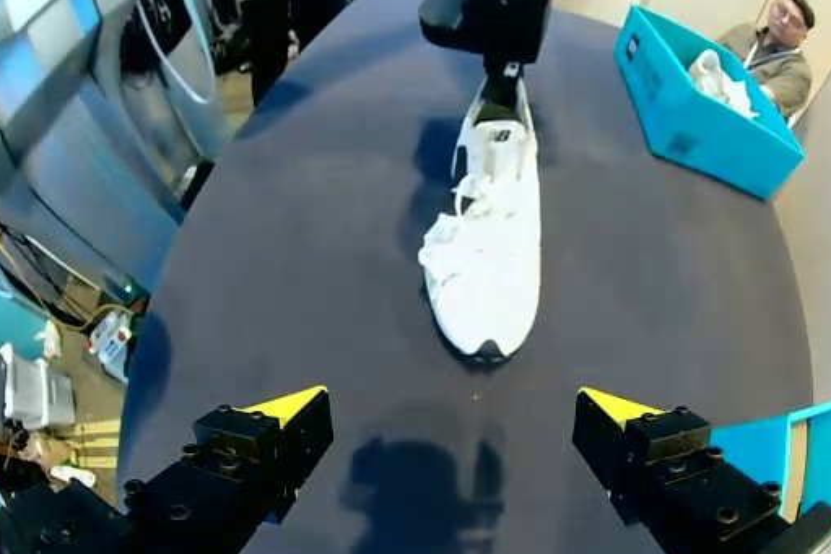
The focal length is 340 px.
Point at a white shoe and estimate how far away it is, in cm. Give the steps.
Location: (480, 255)
Edges: (436, 221), (539, 221)
Size in the image = 539 - 436 = 103 px
True size ~ 9.2 cm
Depth = focal length * true size / size in the image = 340 * 9.2 / 103 = 30.4 cm
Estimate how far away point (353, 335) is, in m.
0.309
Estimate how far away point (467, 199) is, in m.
0.301
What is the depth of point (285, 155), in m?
0.403
